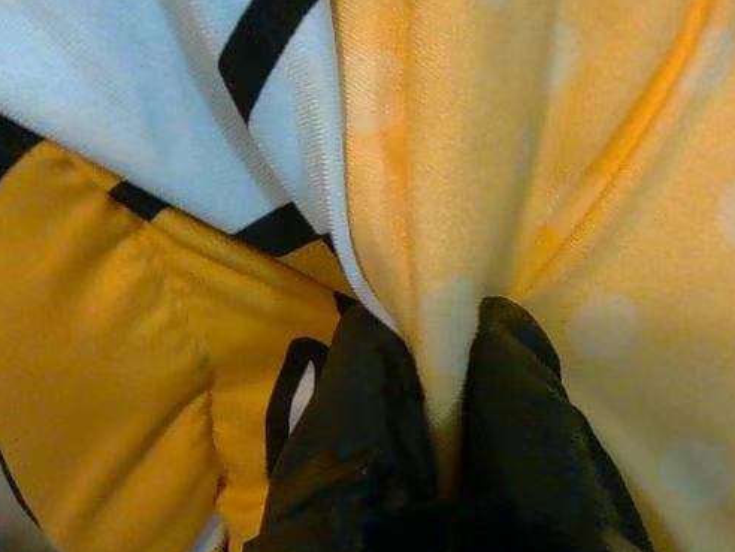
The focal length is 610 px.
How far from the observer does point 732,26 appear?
0.099 meters

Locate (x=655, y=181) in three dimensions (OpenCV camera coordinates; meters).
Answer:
(0.046, -0.015, 0.095)

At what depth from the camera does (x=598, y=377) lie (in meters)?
0.100

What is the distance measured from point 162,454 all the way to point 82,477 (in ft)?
0.046

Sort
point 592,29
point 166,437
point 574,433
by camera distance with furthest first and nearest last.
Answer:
1. point 166,437
2. point 592,29
3. point 574,433

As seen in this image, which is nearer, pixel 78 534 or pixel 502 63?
pixel 502 63

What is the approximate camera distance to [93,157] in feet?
0.288

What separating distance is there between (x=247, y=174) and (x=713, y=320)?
3.04 inches

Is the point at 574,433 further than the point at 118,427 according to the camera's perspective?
No

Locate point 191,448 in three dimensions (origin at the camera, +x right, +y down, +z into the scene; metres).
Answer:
(-0.033, 0.032, 0.114)

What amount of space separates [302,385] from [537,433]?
0.052 m

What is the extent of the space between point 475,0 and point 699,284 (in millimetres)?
57

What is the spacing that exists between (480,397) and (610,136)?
51mm

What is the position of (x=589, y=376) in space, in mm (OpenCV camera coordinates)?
(37, 17, 100)

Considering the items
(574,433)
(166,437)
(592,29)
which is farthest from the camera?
(166,437)

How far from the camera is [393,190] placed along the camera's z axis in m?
0.074

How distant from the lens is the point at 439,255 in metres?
0.072

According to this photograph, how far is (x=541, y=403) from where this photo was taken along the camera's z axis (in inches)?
2.55

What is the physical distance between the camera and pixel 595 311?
0.321ft

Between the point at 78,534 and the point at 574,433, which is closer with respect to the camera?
the point at 574,433

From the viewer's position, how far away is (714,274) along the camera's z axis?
3.76 inches

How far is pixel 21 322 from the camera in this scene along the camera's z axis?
97 millimetres

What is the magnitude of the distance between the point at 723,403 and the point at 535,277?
0.040 metres
